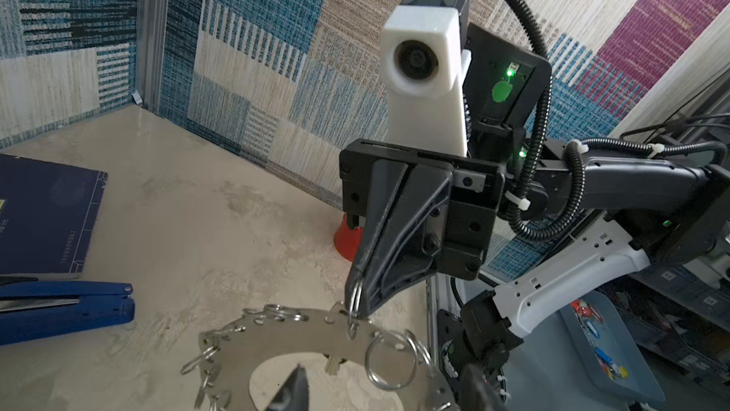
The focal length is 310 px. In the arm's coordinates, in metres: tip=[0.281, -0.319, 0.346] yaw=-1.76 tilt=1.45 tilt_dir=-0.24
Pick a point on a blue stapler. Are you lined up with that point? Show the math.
Blue stapler: pixel (52, 304)
Going straight down, the gripper lands: below the picture
Offset right in the picture ≈ -0.242 m
Offset up in the picture ≈ 0.167 m
Picture right, in the arm's axes = (cos(yaw), sin(yaw)) = (cos(-1.76), sin(-1.76)) = (-0.188, -0.982)
Picture up, in the arm's axes = (-sin(yaw), cos(yaw)) = (0.982, -0.188)
Move = offset right × picture right + offset up × picture up = -0.242 × (-0.188, -0.982) + 0.167 × (0.982, -0.188) = (0.209, 0.206) m
New position = tip + move = (0.281, -0.319) + (0.209, 0.206) = (0.490, -0.113) m
Length of the move = √(0.209² + 0.206²) = 0.293 m
Lined up (within 0.02 m)? 0.293 ≥ 0.02, so no
